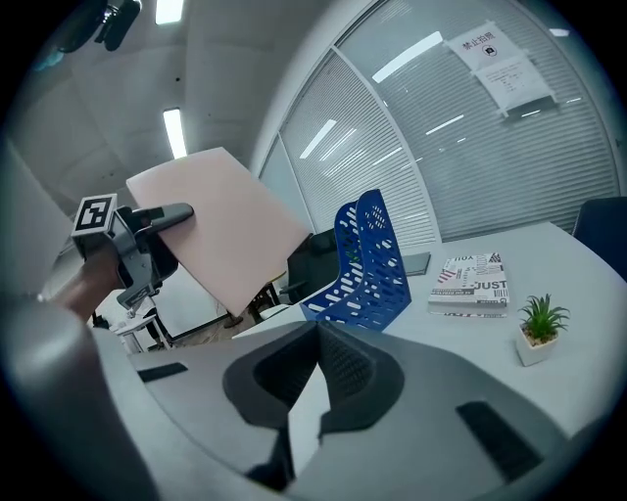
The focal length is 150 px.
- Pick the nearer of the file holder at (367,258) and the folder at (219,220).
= folder
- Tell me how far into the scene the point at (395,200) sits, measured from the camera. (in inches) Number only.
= 32
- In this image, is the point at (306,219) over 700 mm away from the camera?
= Yes
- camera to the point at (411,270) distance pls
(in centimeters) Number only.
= 48
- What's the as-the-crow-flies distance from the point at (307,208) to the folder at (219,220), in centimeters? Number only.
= 136
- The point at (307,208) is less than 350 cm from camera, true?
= Yes
